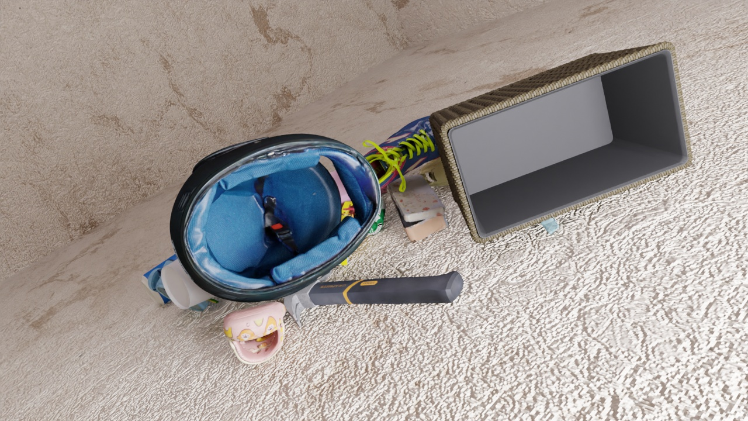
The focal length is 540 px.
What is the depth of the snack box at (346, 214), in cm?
99.7
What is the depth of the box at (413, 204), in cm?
99.1
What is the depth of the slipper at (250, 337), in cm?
76.9
